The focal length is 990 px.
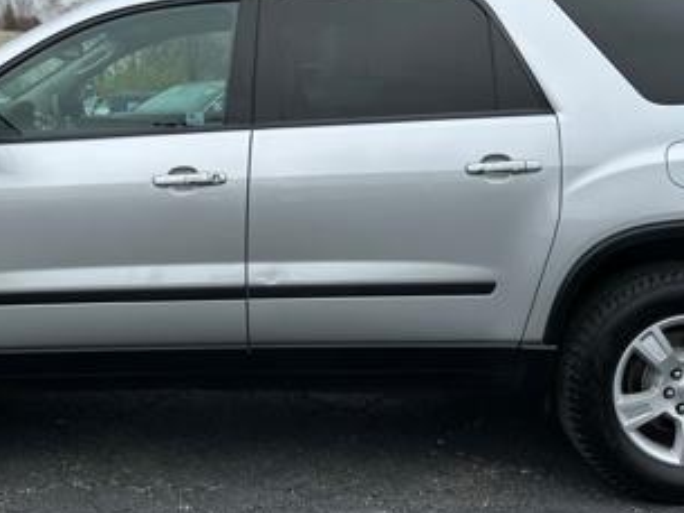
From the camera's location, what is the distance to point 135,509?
3340mm

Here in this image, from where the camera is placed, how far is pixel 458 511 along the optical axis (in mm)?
3440

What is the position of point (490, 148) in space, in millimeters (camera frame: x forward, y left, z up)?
(3316, -487, 361)

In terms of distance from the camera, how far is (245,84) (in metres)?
3.36

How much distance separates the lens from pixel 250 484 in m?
3.57

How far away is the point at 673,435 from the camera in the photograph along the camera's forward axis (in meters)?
3.55

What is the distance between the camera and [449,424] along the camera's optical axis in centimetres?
424

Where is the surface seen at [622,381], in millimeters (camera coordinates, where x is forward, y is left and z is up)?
(3507, -935, -413)

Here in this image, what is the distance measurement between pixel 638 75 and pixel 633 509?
1464 mm

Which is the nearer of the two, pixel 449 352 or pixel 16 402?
pixel 449 352

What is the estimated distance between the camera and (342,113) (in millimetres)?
3357

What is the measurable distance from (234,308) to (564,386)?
115 cm

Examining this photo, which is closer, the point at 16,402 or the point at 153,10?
the point at 153,10

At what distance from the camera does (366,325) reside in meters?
3.37

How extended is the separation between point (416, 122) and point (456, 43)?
1.11 ft

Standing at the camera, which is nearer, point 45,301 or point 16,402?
point 45,301

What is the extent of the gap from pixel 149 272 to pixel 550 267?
4.37 ft

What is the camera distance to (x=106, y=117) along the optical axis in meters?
3.36

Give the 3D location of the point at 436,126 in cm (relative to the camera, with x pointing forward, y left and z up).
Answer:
(333, -31, 44)

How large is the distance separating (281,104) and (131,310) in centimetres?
86

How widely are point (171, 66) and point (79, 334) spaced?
1.01 meters
